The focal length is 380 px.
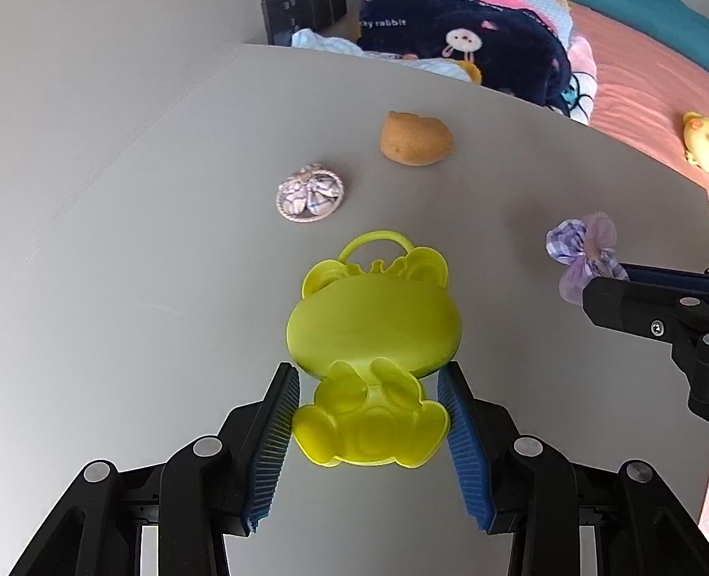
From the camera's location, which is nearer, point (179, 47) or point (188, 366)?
point (188, 366)

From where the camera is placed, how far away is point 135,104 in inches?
10.75

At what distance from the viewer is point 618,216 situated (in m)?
0.210

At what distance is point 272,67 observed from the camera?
0.310 meters

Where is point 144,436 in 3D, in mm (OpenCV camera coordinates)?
(-107, 74, 162)

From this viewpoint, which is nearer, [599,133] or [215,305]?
[215,305]

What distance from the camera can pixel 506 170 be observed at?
231 millimetres

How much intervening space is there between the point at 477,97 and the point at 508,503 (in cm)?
29.6

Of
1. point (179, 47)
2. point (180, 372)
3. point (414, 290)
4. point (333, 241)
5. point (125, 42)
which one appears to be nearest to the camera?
point (414, 290)

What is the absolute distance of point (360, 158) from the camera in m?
0.240

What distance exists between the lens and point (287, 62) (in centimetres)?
31.3

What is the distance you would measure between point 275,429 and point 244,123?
0.249 m

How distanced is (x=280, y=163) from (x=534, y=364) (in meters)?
0.196

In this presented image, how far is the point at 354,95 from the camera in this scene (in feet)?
0.907

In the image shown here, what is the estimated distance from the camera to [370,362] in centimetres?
10.5

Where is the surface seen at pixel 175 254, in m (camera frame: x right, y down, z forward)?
(-0.108, -0.020, 0.213)

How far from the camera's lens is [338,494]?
5.84 inches

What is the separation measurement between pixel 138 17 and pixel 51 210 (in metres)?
0.178

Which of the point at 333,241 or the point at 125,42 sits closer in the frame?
the point at 333,241

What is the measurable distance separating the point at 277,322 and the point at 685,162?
98.0 cm

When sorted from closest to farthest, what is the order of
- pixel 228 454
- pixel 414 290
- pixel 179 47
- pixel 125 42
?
pixel 228 454 < pixel 414 290 < pixel 125 42 < pixel 179 47

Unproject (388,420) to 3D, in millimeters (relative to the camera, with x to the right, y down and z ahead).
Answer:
(9, 37, 103)

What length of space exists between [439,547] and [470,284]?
13.0 centimetres
